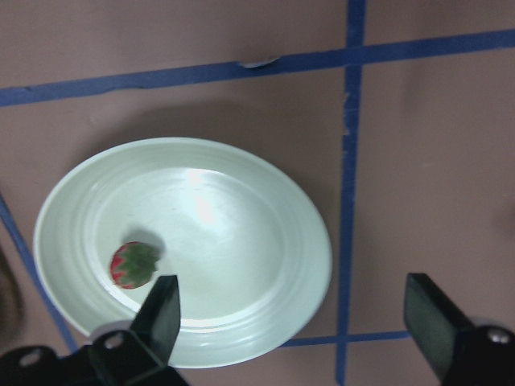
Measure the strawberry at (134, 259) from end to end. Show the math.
Actual span ~ 3.1 cm
Edge pixels: (127, 288), (139, 242)
Span in the image = sqrt((139 - 127)**2 + (288 - 242)**2) = 48 px
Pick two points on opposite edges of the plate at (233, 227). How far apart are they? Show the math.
Actual span ~ 19.2 cm
Edge pixels: (46, 200), (322, 299)
Span in the image = sqrt((322 - 46)**2 + (299 - 200)**2) = 293 px
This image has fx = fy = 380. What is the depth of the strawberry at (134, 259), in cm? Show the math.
Depth = focal length * actual span / span in the image = 380 * 3.1 / 48 = 24.5 cm
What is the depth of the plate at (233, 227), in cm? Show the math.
Depth = focal length * actual span / span in the image = 380 * 19.2 / 293 = 24.9 cm
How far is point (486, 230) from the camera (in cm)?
27.0
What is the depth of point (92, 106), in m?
0.222
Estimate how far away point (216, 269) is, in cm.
27.9
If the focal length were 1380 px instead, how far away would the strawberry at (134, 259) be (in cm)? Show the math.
Depth = focal length * actual span / span in the image = 1380 * 3.1 / 48 = 89.1 cm
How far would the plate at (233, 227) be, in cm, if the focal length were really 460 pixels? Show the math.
Depth = focal length * actual span / span in the image = 460 * 19.2 / 293 = 30.1 cm
